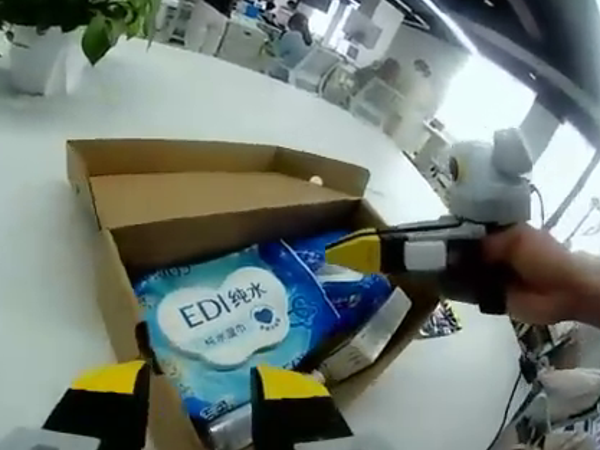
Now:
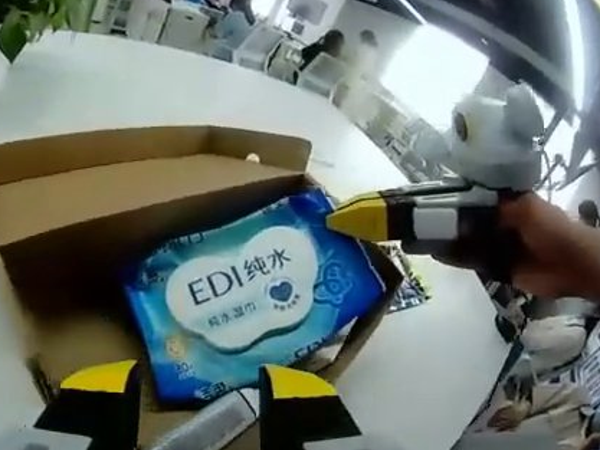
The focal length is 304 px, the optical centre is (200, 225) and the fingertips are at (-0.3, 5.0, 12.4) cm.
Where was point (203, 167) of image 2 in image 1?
[273, 184]
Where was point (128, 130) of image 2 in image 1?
[207, 142]
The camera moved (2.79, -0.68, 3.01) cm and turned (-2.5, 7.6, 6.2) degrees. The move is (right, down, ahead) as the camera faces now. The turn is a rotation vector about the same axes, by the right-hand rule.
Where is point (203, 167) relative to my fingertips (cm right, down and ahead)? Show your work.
Same point in image 1: (273, 184)
Lens distortion: too large to triangulate
Estimated depth ≈ 31.4 cm
Right of the camera = (x − centre x) × depth ÷ focal length = (203 − 200) × 31.4 ÷ 304 = 0.3 cm
Down from the camera = (y − centre y) × depth ÷ focal length = (167 − 225) × 31.4 ÷ 304 = -6.0 cm
From the fingertips = (right, down, depth) − fingertips = (0.3, -6.0, 31.4) − (-0.3, 5.0, 12.4) = (0.6, -11.0, 19.0) cm
Between the fingers? no
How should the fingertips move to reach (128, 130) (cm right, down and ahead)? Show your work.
Same point in image 1: (207, 142)
Lens distortion: too large to triangulate
Estimated depth ≈ 32.2 cm
Right of the camera ≈ -8.0 cm
Down from the camera ≈ -10.7 cm
From the fingertips = (right, down, depth) − fingertips = (-8.0, -10.7, 32.2) − (-0.3, 5.0, 12.4) = (-7.7, -15.7, 19.8) cm
Between the fingers? no
